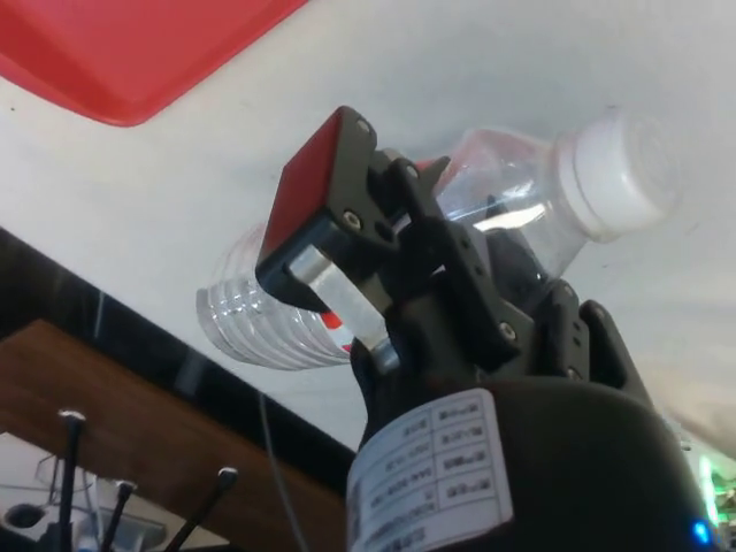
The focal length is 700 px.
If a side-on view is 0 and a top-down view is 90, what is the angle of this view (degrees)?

36°

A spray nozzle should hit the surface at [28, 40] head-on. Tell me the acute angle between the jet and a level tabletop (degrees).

35°

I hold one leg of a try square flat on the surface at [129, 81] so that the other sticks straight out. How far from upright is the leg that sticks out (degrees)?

6°

